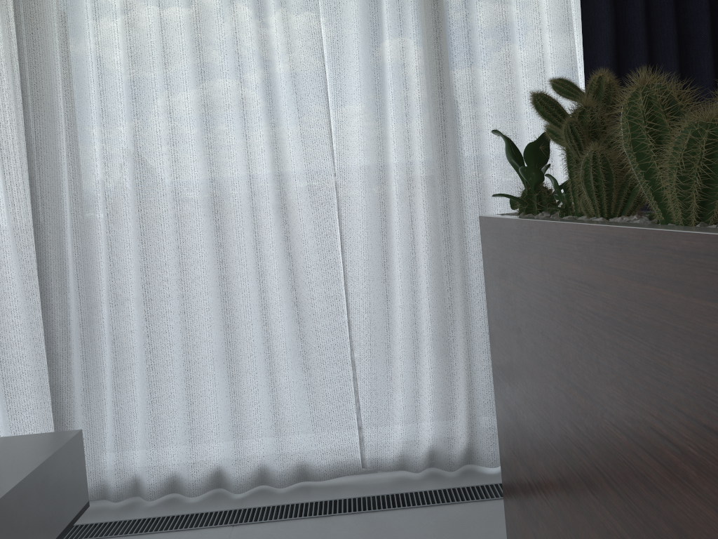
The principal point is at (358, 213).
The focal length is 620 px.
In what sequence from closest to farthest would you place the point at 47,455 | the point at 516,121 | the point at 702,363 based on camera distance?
the point at 702,363, the point at 47,455, the point at 516,121

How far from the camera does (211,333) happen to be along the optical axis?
230 centimetres

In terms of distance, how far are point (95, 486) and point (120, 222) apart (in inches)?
38.2

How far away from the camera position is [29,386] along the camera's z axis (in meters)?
2.30

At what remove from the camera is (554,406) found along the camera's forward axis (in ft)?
3.50

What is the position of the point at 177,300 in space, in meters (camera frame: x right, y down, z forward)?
(-0.67, 0.32, 2.26)

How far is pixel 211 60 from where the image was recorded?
2.25 m

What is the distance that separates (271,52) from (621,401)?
1.79 m

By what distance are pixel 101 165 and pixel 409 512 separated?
1.61m

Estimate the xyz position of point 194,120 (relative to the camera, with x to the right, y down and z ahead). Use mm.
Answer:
(-608, -347, 2291)

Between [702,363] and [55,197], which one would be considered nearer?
[702,363]

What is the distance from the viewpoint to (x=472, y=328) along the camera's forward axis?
2.30 meters

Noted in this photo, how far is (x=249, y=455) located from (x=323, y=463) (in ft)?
0.89

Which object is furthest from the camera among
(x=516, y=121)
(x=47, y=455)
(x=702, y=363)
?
(x=516, y=121)

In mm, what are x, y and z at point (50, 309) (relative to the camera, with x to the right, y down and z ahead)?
(-1126, 346, 2258)

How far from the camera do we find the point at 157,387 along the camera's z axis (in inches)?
88.7

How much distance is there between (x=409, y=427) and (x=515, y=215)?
125cm

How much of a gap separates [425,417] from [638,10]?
5.44 ft

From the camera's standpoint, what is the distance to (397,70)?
7.47 feet

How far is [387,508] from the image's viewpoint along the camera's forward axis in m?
2.06

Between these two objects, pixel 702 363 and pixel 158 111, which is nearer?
pixel 702 363

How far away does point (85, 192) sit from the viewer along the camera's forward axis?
2.24 meters
